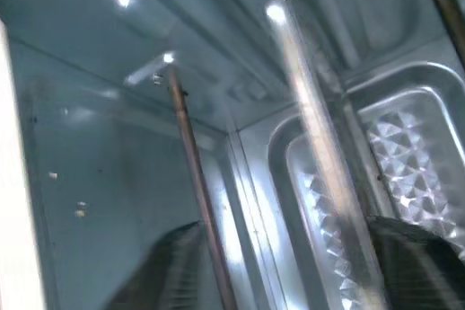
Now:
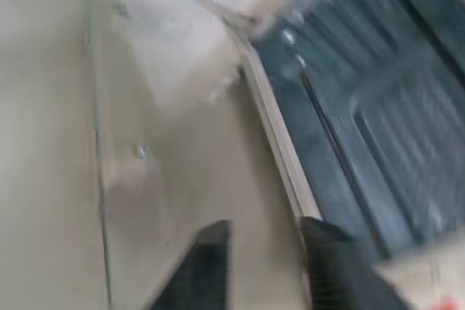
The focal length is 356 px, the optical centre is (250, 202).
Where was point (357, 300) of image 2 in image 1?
on the gripper
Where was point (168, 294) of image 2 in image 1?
on the gripper
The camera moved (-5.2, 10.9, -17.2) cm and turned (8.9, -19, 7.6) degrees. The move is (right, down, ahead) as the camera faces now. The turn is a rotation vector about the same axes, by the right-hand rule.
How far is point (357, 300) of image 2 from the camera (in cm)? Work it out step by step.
Match in image 1: it moves with the camera, so can't triangulate
Depth ≈ 6.3 cm
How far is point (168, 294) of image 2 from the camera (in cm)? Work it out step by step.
Match in image 1: it moves with the camera, so can't triangulate
Depth ≈ 6.8 cm
